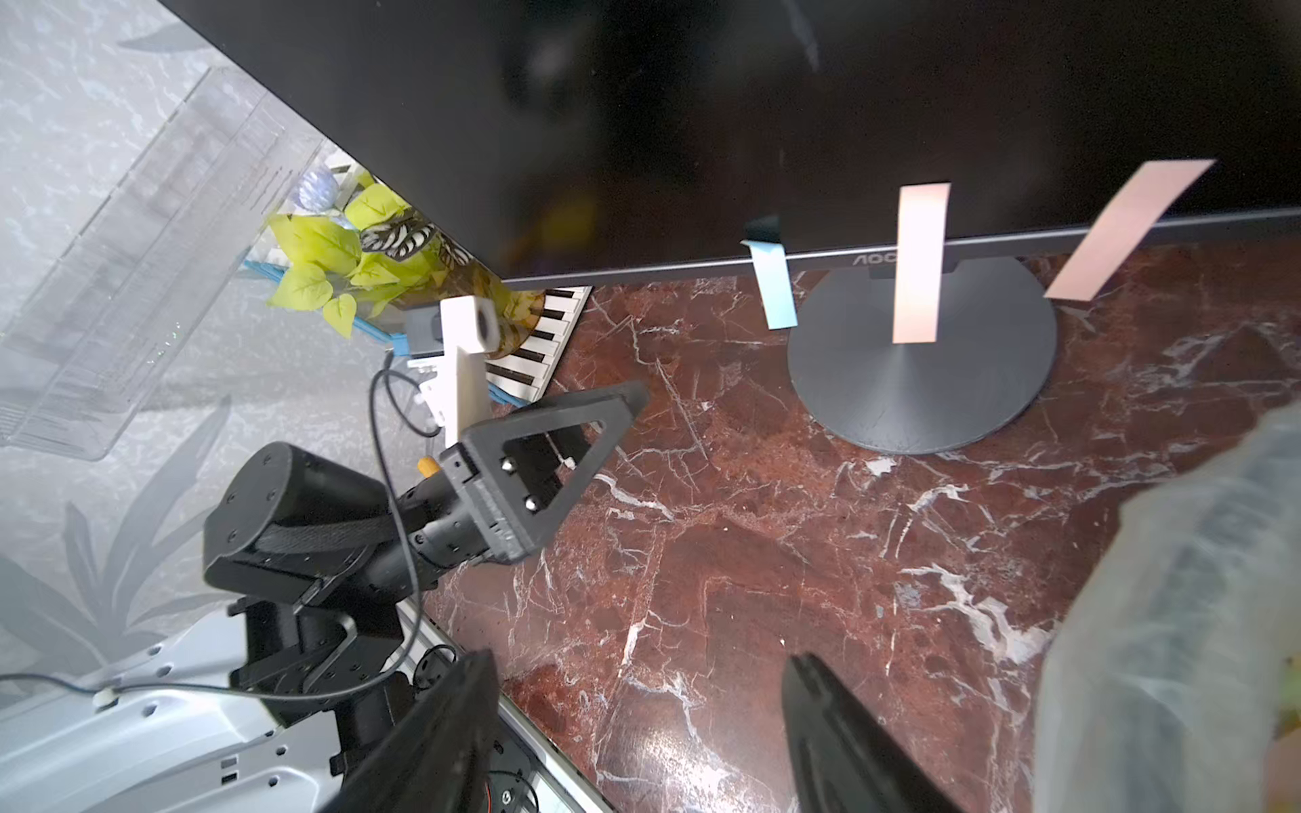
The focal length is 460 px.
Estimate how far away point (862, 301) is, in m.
0.427
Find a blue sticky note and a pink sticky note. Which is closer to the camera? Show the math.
Blue sticky note: pixel (770, 255), depth ≈ 28.2 cm
Pink sticky note: pixel (923, 201), depth ≈ 21.6 cm
Comparison: 21.6 < 28.2
Closer to the camera: pink sticky note
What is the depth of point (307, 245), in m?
0.473
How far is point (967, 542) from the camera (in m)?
0.335
